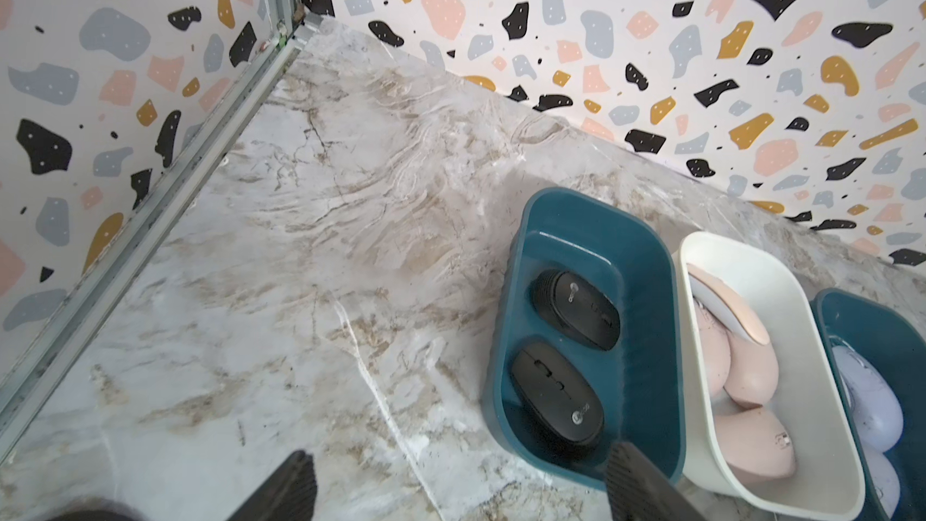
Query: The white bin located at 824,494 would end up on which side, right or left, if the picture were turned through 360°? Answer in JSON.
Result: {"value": "right"}
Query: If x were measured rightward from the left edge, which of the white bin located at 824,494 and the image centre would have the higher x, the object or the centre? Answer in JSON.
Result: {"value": "the object"}
